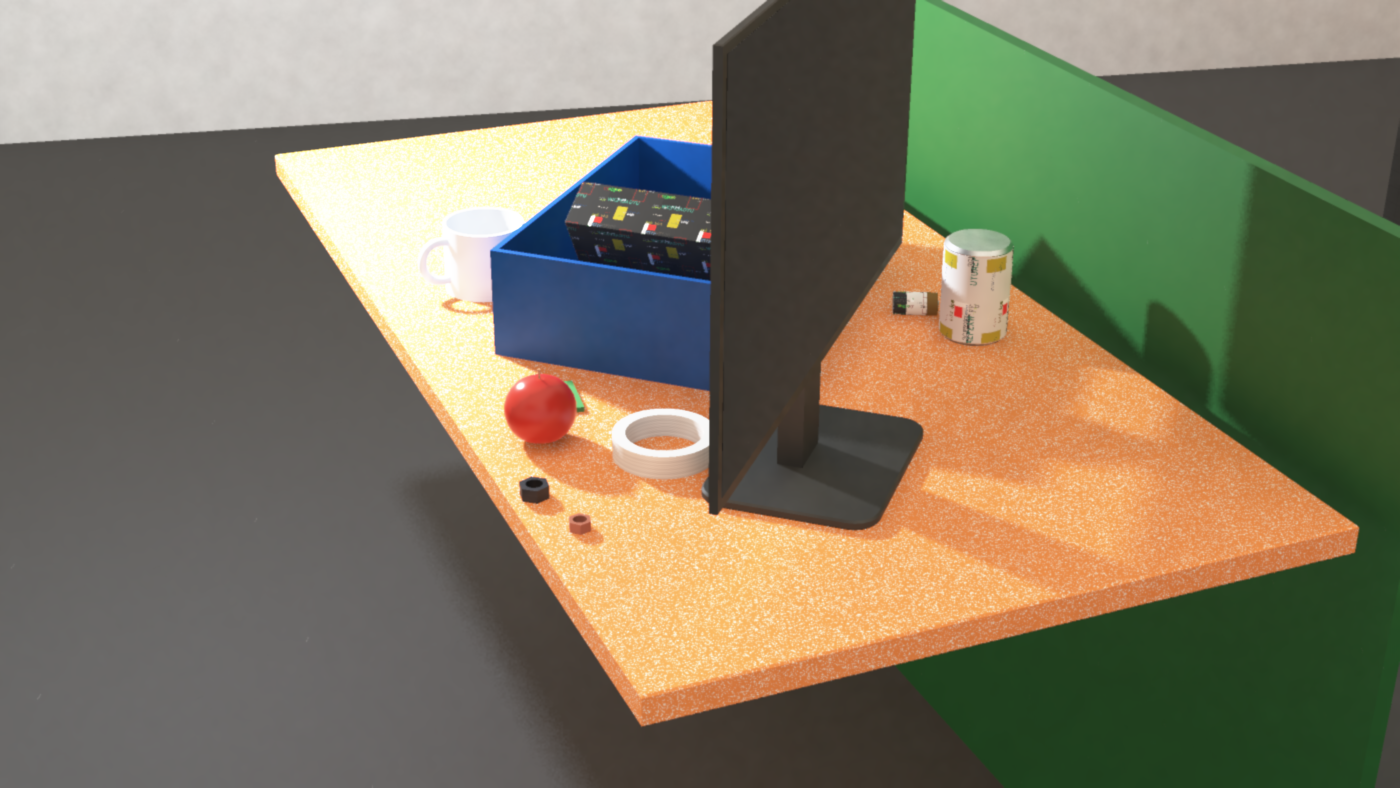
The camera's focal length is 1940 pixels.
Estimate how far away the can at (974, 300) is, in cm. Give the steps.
Physical size ≈ 12.6 cm
Edges: (971, 345), (980, 229)
Size in pixels = √((980 − 971)² + (345 − 229)²) = 116 px
Distance from the camera = focal length × physical size / size in pixels = 1940 × 12.6 / 116 = 210.7 cm
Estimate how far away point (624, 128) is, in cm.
275.5
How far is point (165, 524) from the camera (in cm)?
320.8
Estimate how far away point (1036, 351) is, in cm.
209.0
